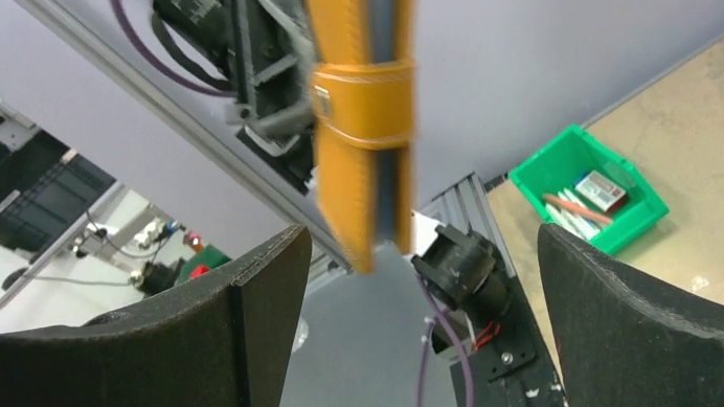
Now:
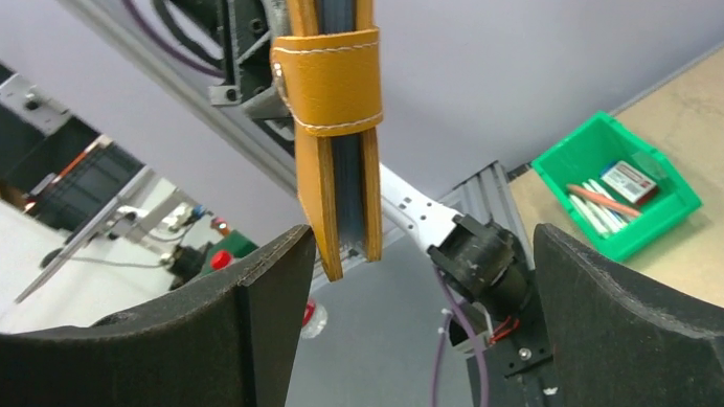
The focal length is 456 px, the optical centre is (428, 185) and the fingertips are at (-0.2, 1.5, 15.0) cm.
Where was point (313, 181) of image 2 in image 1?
[349, 186]
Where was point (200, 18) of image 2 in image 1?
[198, 40]
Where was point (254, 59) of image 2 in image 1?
[270, 81]
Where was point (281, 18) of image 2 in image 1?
[310, 46]
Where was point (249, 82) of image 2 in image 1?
[262, 101]
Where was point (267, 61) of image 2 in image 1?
[284, 83]
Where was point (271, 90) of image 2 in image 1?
[295, 109]
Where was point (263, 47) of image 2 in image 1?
[285, 71]
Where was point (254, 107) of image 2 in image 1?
[273, 124]
